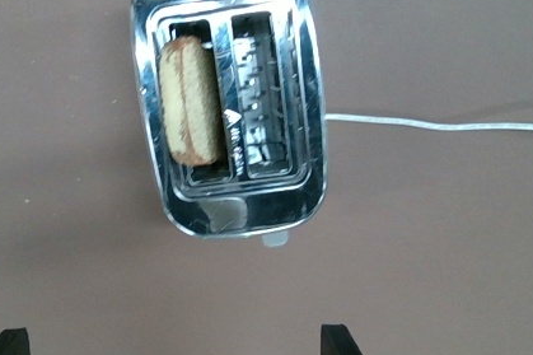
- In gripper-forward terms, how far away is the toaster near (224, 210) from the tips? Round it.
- 27cm
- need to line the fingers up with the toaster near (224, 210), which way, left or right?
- right
